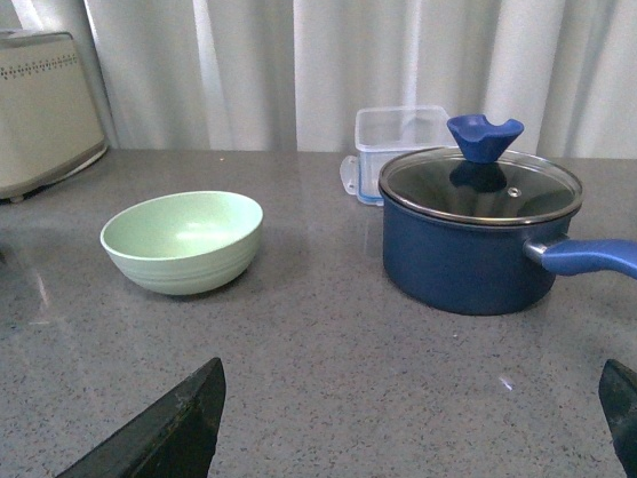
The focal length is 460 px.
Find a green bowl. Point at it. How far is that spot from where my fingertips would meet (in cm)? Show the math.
Where the fingertips would meet: pixel (402, 370), depth: about 10.0 cm
Green bowl: pixel (184, 243), depth: about 45.1 cm
Ahead = object depth - fingertip depth = 45.1 - 10.0 = 35.1 cm
Right of the fingertips: about -18.8 cm
Down from the fingertips: about -4.8 cm
Distance = sqrt(ahead^2 + right^2 + down^2) = sqrt(35.1^2 + (-18.8)^2 + (-4.8)^2) = 40.1 cm
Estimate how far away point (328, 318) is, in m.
0.372
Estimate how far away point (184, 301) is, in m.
0.391
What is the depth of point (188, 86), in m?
0.743
